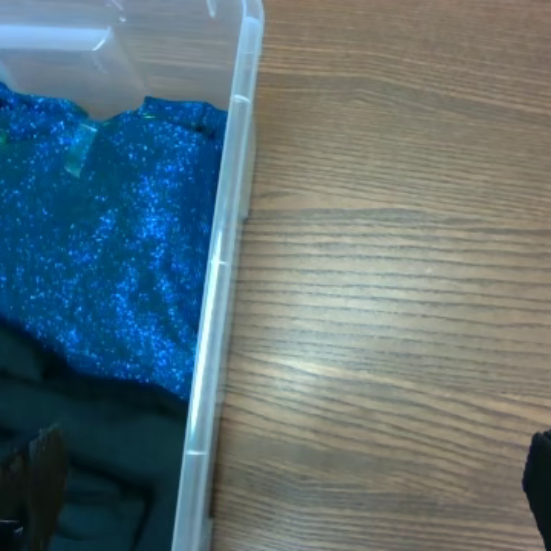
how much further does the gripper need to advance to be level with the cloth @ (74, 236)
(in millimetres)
Still 210 mm.
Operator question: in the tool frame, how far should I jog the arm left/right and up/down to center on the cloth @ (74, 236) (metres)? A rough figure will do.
It's 0.14 m to the left and 0.03 m down.
